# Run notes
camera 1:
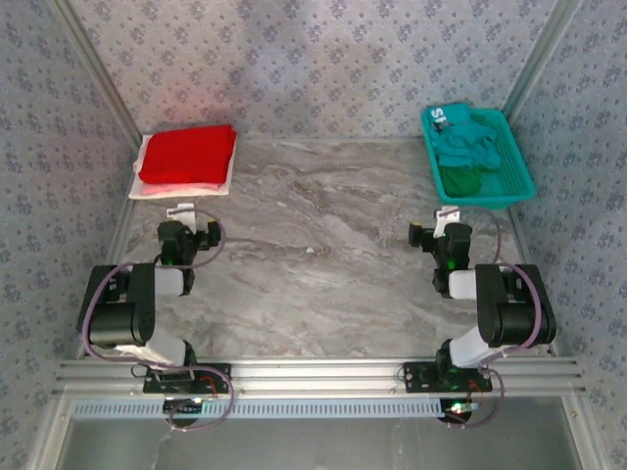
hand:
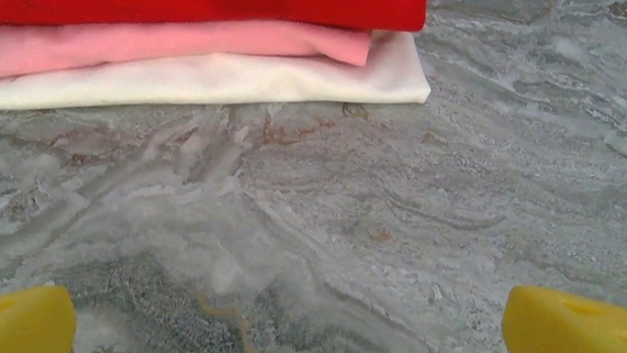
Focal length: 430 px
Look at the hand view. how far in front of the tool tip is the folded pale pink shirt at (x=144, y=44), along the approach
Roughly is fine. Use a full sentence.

The gripper's remaining advance to be level with the folded pale pink shirt at (x=144, y=44) is 15 centimetres.

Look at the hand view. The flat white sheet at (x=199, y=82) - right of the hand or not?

no

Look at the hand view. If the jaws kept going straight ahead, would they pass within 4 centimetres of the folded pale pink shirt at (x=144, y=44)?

no

